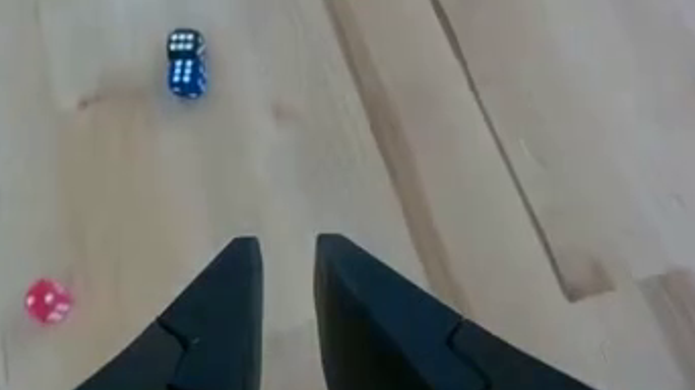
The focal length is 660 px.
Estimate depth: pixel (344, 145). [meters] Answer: 0.277 m
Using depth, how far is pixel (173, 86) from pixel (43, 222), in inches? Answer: 3.2 in
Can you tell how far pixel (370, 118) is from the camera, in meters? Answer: 0.280 m
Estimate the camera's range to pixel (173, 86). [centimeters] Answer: 27.7 cm
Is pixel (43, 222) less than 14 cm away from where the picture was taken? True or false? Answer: False
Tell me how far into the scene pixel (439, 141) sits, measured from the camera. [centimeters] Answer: 27.6 cm
